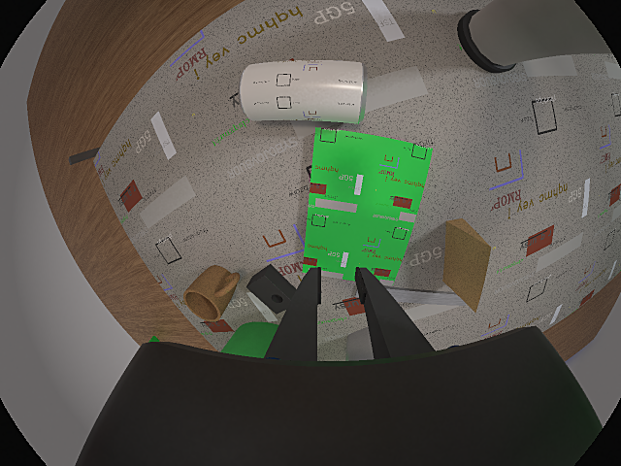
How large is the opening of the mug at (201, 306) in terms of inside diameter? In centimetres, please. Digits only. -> 6.3
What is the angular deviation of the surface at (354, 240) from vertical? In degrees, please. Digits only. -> 90
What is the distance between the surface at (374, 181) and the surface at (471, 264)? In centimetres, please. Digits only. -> 16.6
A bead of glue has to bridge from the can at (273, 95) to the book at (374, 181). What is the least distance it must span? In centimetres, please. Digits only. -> 1.2
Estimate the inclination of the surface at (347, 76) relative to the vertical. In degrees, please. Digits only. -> 72
